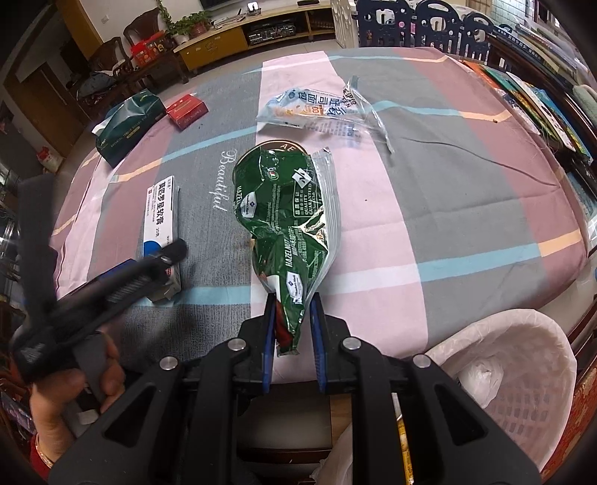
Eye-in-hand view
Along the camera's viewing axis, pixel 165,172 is 0.267 m out.
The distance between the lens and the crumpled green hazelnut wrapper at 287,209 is 0.128 m.
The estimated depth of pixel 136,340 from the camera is 0.171 m.
